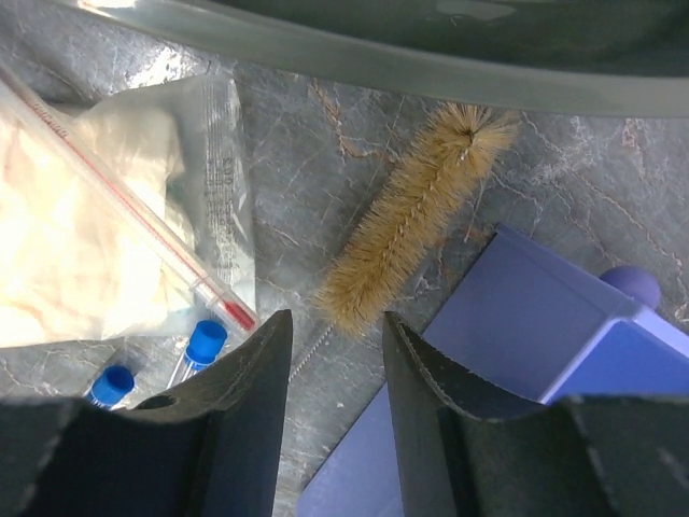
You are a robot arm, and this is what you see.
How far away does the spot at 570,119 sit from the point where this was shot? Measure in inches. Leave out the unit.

6.1

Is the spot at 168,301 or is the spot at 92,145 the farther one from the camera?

spot at 168,301

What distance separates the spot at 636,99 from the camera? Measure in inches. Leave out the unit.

3.6

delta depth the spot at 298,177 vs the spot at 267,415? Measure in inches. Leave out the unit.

2.3

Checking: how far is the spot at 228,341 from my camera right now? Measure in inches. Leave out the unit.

6.8

